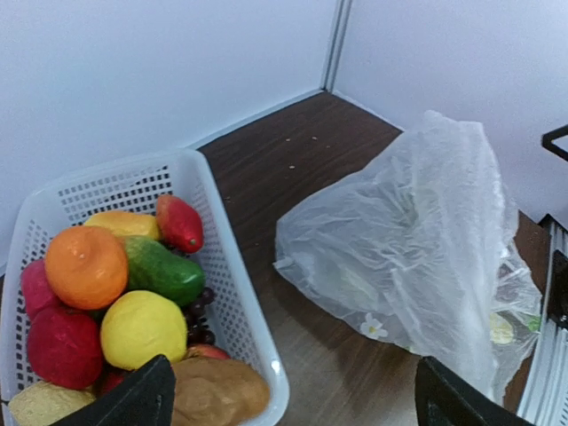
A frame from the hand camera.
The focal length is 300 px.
> At what distance from the camera does the spot at pixel (51,96) appear? Reply in plain English.
Estimated at 291 mm.
> Along the viewing direction, how far away is the spot at pixel (329,269)? Reply in plain English.
Estimated at 285 mm.
> From the camera, how far is the spot at pixel (299,376)? Reply in plain English.
311 mm.
> Is the gap between the camera and the spot at pixel (209,300) smaller than 500 mm? Yes or no?
yes
> Which object has the greater depth, the spot at pixel (445,157) or the spot at pixel (201,103)? Reply in plain English.
The spot at pixel (201,103) is the farther one.
